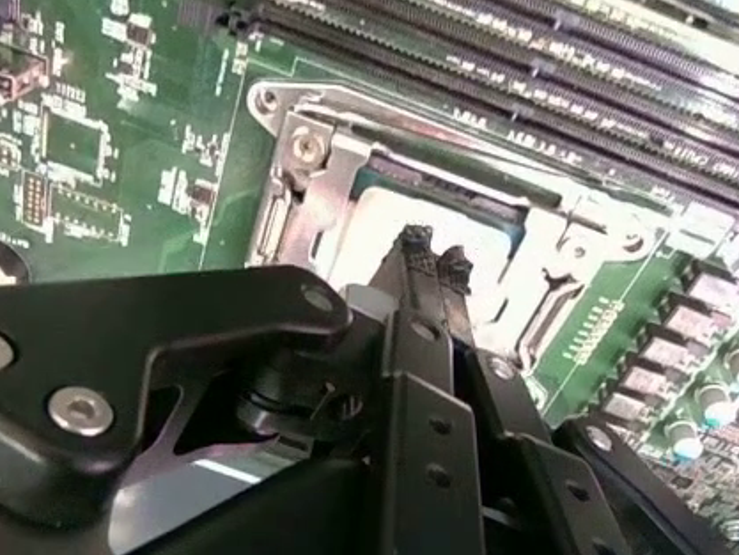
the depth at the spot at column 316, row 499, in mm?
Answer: 79 mm.
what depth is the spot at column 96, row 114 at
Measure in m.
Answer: 0.176 m.
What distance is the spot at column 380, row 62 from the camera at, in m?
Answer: 0.157 m.
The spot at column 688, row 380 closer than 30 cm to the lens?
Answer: Yes.
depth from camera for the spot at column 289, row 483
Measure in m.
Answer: 0.080 m.
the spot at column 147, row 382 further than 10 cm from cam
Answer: No.
